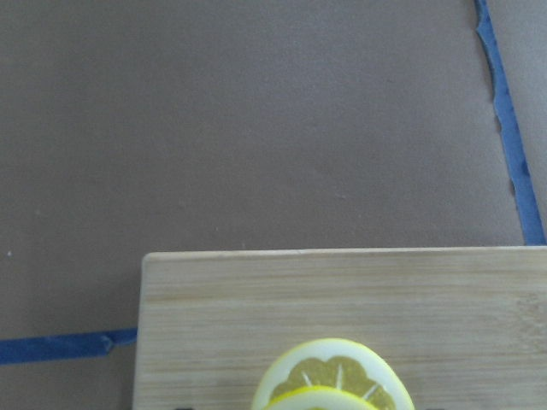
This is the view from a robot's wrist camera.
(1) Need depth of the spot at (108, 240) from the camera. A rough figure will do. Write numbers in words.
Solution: one hundred eighty millimetres
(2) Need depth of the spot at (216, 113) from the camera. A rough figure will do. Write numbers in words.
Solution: one hundred ninety-six millimetres
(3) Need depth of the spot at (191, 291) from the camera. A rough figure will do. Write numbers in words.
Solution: one hundred forty-eight millimetres
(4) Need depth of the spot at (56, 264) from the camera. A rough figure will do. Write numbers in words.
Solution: one hundred seventy-seven millimetres
